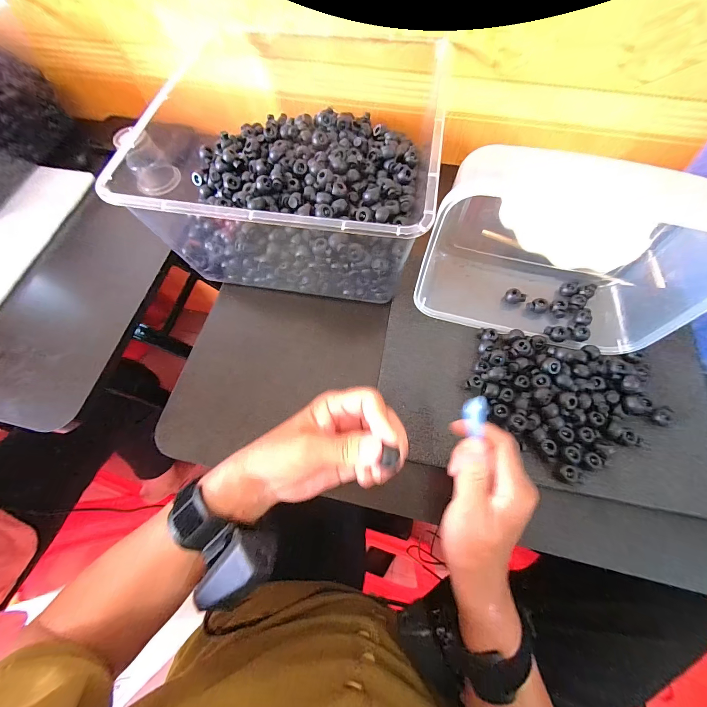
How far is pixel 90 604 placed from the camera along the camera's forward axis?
0.227m

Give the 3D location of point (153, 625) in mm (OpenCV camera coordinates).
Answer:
(-163, 222, 252)

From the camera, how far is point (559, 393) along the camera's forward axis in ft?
0.993

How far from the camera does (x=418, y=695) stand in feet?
0.871

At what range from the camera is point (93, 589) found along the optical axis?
23.3 centimetres

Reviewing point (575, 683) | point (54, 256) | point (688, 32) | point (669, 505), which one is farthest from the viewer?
point (54, 256)

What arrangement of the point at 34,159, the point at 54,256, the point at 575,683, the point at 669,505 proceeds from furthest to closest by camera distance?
the point at 34,159
the point at 54,256
the point at 575,683
the point at 669,505

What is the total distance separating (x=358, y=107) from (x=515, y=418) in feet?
1.507

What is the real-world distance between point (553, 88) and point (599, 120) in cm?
7.1

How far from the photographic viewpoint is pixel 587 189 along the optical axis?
30.8 centimetres

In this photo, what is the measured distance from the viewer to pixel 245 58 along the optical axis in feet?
1.367

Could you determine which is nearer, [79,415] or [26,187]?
[79,415]

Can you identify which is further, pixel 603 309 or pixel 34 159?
pixel 34 159

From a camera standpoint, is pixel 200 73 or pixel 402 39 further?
pixel 200 73

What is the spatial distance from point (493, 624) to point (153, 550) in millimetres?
265

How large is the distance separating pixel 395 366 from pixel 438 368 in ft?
0.157

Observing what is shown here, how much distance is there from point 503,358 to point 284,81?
47.0 centimetres

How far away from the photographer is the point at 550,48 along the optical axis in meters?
0.349

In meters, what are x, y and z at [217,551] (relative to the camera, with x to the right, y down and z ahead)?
(-0.104, 0.150, 0.234)

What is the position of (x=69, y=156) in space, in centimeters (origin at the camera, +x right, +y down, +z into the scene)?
(-48.7, -33.8, 52.9)

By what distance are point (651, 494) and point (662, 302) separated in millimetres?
227

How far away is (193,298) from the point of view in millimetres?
595

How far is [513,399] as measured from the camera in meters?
0.310
